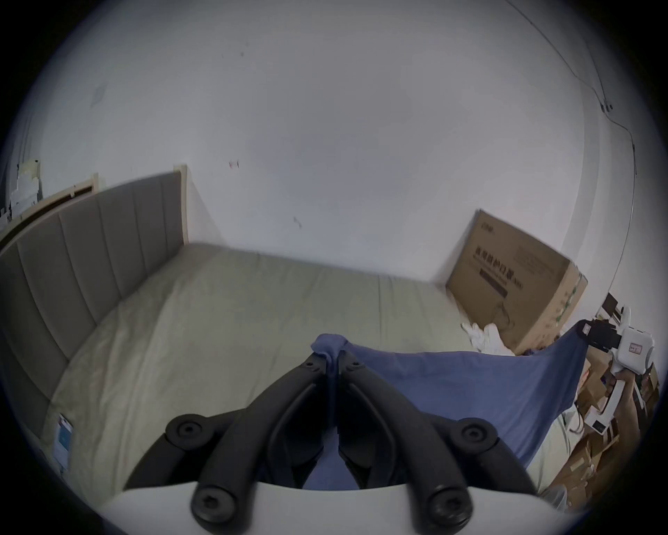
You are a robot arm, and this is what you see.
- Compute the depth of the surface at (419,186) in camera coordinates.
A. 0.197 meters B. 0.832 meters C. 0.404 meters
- B. 0.832 meters
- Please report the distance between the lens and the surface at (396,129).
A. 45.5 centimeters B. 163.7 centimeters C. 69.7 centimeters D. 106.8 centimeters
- C. 69.7 centimeters
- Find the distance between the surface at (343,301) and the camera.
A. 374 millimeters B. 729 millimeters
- B. 729 millimeters
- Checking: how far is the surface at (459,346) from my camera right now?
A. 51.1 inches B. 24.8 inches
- B. 24.8 inches
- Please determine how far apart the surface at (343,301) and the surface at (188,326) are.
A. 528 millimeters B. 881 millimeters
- A. 528 millimeters
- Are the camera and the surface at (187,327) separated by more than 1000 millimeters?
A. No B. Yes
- A. No
